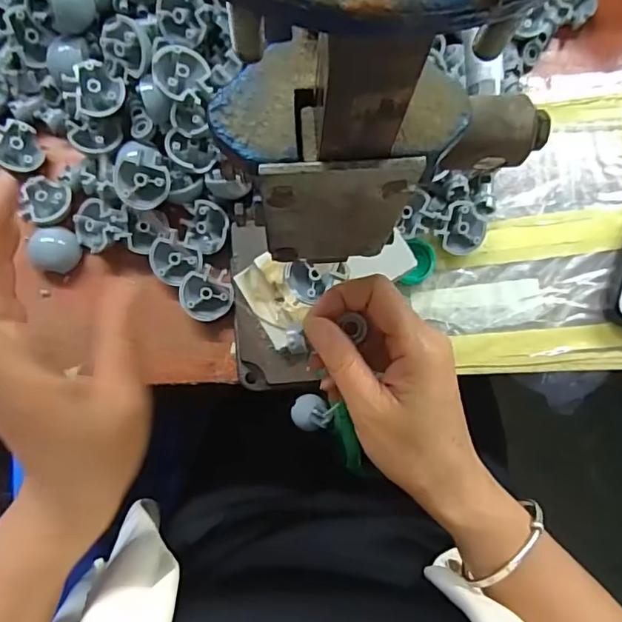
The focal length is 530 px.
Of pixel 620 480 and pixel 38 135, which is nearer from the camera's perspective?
pixel 38 135

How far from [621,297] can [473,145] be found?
0.247m

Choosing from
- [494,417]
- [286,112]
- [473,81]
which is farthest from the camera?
[494,417]

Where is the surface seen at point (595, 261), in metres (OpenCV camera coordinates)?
(0.218, -0.036, 0.408)

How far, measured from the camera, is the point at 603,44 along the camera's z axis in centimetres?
46.3

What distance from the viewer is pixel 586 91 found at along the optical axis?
437 millimetres

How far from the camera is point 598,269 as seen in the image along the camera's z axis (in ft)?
1.334

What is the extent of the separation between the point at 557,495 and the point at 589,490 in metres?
0.071

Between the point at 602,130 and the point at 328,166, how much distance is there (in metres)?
0.364

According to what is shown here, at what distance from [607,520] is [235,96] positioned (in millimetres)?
1251

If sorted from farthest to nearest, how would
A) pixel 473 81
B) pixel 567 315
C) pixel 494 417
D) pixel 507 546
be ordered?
pixel 494 417, pixel 567 315, pixel 507 546, pixel 473 81

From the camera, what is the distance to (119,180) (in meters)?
0.364

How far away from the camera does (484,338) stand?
15.48 inches

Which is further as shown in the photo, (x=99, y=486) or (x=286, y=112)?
(x=99, y=486)

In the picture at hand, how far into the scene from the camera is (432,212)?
0.389m

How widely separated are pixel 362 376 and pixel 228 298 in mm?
145

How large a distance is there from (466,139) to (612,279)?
0.846ft

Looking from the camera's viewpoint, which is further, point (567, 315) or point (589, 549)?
point (589, 549)

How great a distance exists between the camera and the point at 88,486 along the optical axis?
237mm

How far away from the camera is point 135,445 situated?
0.245 meters

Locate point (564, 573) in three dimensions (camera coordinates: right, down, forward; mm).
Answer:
(141, 147, 281)

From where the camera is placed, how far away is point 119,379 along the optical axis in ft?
0.758

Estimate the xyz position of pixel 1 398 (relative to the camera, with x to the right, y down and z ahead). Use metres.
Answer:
(-0.118, 0.034, 0.198)
